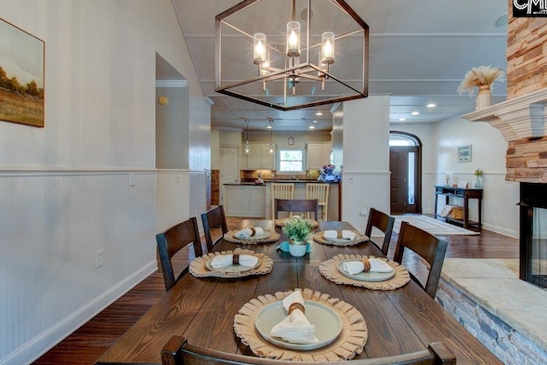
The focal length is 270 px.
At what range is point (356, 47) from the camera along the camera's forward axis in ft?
13.1

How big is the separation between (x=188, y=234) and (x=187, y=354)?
1.08 metres

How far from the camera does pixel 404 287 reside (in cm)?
103

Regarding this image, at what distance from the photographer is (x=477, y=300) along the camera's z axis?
1555 mm

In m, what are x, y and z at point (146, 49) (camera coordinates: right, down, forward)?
(-1.33, -1.39, 2.88)

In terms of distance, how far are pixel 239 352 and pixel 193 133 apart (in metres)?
4.11

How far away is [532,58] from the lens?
1.61 m

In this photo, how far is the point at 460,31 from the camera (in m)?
3.65

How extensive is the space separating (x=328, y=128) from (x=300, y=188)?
3.94 meters

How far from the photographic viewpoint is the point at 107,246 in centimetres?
230

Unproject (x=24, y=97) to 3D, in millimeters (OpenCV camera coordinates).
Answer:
(-1426, -483, 1564)

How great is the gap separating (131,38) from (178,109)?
5.24 feet

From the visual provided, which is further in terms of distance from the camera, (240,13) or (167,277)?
(240,13)

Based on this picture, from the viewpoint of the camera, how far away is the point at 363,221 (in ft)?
15.8

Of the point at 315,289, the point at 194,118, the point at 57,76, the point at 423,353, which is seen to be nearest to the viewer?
the point at 423,353

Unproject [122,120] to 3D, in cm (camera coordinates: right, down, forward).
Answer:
(-138, -56, 248)

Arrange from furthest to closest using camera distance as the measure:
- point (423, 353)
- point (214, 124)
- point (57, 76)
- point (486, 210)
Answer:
point (214, 124), point (486, 210), point (57, 76), point (423, 353)

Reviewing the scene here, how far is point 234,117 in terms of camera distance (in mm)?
6788

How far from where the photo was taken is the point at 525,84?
5.46 ft

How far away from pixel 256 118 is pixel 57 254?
5.62 meters

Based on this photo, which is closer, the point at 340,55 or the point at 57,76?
the point at 57,76

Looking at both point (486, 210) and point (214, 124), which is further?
point (214, 124)

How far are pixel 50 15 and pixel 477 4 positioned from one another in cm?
432
